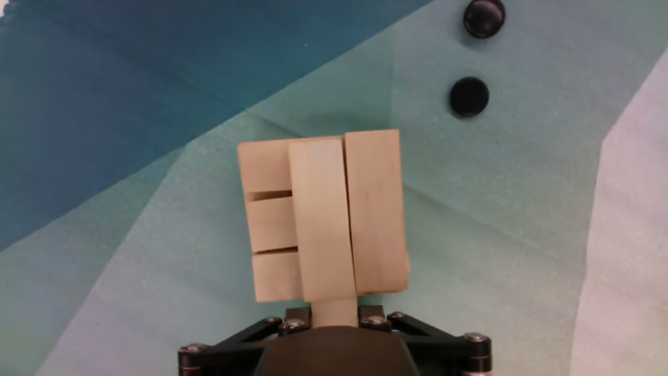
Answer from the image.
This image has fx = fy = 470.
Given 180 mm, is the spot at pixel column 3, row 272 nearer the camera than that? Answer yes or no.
no

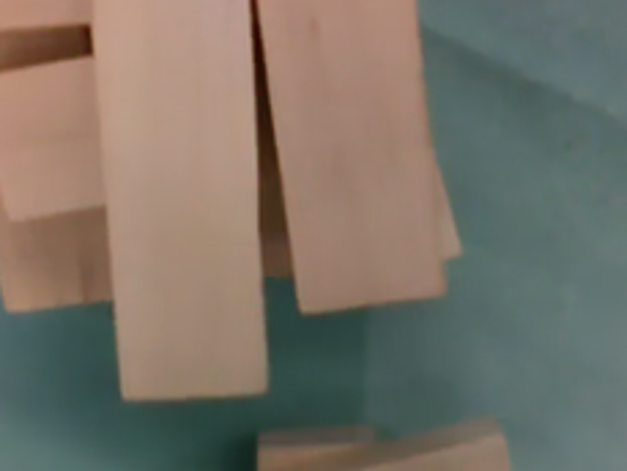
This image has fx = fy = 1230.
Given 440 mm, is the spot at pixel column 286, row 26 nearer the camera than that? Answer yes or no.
yes

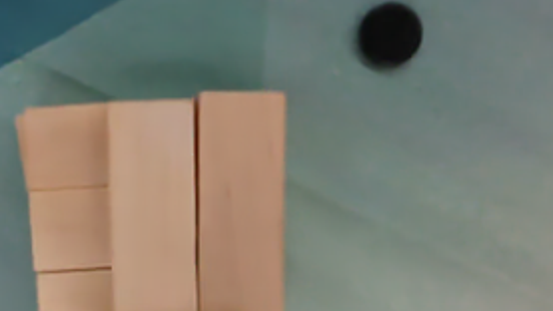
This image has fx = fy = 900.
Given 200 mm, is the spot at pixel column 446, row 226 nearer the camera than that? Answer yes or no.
no

